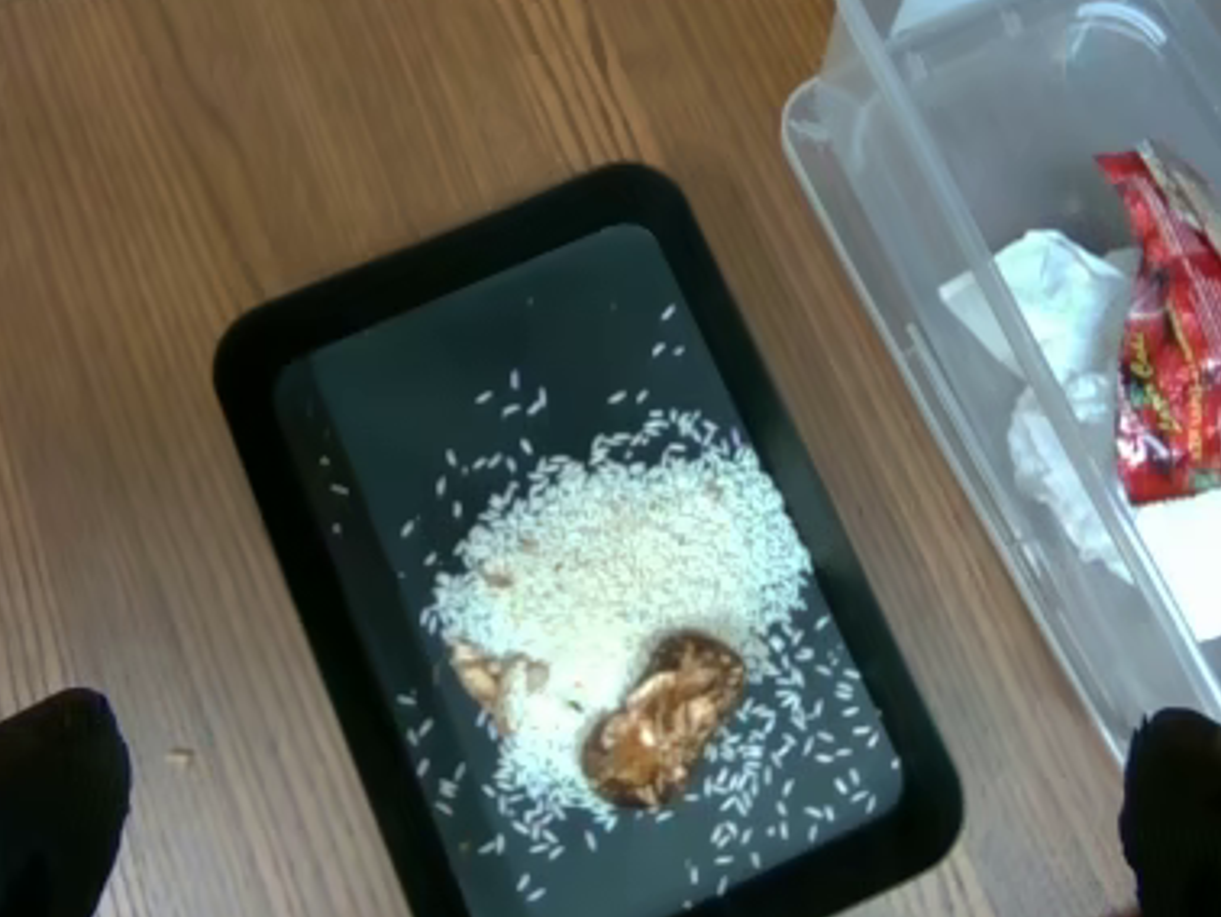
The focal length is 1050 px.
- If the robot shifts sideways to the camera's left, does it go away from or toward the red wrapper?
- away from
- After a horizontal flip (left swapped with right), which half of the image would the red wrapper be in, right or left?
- left
